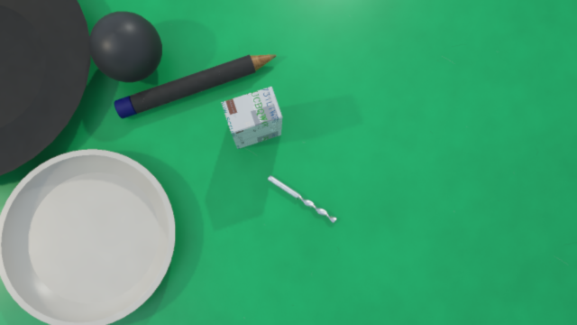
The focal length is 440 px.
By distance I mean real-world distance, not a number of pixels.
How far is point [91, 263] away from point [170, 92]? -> 15.4 cm
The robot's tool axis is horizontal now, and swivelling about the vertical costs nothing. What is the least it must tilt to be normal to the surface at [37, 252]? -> 90 degrees
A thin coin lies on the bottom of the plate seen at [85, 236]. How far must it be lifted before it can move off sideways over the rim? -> 1.6 cm
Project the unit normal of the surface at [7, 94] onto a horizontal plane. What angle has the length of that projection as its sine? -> 0 degrees
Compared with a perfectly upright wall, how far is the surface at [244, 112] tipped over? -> 90 degrees
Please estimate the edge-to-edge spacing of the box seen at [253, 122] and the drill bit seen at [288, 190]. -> 3.1 cm
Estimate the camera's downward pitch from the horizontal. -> 80 degrees
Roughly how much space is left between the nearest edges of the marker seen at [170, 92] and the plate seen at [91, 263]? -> 3.2 cm
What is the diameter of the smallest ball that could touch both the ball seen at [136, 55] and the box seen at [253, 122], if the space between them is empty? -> 7.1 cm
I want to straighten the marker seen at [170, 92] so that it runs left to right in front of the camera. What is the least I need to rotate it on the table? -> 21 degrees
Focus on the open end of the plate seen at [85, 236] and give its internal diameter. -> 13.0 cm
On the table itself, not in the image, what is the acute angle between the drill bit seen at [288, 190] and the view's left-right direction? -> 33 degrees
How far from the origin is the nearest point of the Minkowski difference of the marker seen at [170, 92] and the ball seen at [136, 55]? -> 0.9 cm
